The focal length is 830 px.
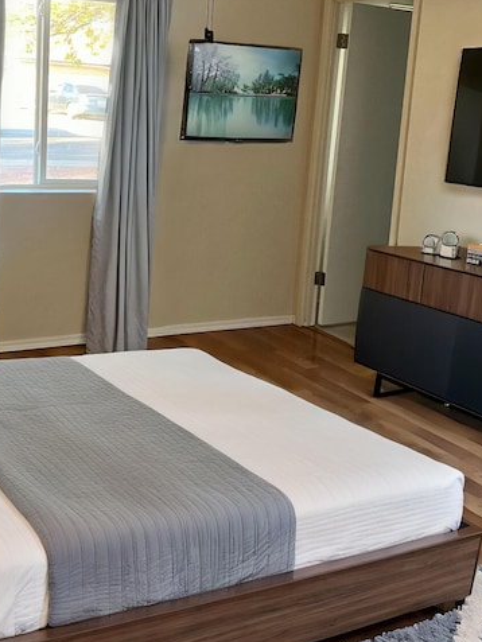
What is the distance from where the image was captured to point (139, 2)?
467cm

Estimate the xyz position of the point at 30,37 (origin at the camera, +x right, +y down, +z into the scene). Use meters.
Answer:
(-1.20, -1.62, 4.56)

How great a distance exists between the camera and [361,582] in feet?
8.00

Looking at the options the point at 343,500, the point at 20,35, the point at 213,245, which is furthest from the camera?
the point at 213,245

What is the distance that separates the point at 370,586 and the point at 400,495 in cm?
26

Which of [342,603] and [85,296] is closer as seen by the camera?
[342,603]

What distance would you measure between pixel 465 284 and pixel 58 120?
8.06 ft

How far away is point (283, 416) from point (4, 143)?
262 cm

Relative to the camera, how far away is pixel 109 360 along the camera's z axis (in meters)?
3.39

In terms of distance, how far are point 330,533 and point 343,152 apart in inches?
150

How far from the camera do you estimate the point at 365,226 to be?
6.07m

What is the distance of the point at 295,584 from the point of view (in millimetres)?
2297

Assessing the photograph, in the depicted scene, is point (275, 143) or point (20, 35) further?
point (275, 143)

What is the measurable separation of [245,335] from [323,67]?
1.89m

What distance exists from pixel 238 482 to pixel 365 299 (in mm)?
2516

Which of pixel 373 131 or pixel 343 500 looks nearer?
pixel 343 500

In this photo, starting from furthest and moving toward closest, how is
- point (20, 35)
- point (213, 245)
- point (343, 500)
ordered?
point (213, 245)
point (20, 35)
point (343, 500)

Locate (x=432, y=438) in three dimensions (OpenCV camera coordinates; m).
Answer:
(0.92, 0.56, 4.18)

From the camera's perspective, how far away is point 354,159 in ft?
19.0

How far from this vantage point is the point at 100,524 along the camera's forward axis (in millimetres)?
2059

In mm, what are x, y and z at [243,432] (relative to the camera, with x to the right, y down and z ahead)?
(3, 361, 2780)

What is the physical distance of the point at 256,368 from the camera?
4992 mm

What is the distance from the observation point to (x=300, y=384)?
479cm
